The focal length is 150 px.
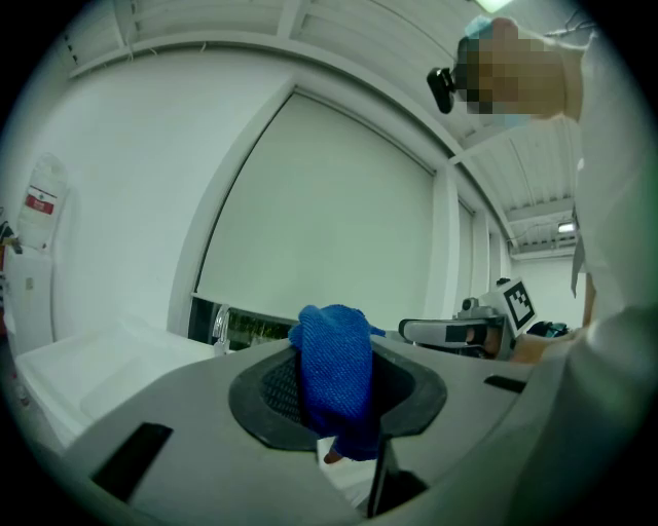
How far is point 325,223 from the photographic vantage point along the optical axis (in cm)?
87.6

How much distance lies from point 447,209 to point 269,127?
5.172 ft

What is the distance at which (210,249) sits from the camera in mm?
646

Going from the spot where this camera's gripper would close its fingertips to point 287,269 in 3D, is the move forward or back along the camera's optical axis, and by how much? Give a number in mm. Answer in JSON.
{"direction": "forward", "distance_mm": 674}

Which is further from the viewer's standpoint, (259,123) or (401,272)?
(401,272)

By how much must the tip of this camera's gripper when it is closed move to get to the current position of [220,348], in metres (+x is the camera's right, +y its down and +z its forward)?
(-0.361, 0.225, 0.287)

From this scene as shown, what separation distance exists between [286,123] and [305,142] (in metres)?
0.205

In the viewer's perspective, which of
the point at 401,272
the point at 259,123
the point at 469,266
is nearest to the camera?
the point at 259,123

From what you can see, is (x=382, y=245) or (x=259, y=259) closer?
(x=259, y=259)

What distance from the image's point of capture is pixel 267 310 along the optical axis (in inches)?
28.93

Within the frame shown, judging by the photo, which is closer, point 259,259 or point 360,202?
point 259,259

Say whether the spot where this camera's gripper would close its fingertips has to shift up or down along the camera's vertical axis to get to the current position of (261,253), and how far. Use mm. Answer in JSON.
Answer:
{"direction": "up", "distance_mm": 97}

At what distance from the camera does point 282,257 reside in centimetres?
77.7

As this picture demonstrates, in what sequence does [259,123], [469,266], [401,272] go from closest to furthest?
[259,123]
[401,272]
[469,266]

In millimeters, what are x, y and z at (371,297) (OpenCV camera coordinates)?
(263, 229, 968)

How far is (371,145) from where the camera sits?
1073mm

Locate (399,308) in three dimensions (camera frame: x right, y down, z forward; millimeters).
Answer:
(500, 342, 1054)

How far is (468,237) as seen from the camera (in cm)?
169.3

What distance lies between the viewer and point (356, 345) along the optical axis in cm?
7.1

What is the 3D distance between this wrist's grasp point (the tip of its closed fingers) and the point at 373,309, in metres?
0.938

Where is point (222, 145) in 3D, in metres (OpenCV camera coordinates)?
(-0.496, -0.537, 0.525)

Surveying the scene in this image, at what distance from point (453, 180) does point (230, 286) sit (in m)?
2.170

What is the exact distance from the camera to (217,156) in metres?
0.518

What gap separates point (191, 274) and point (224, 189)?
1.451ft

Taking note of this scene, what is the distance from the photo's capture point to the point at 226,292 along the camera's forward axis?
666 millimetres

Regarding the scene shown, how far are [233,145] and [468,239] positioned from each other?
2585 mm

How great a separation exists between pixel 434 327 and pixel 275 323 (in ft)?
4.028
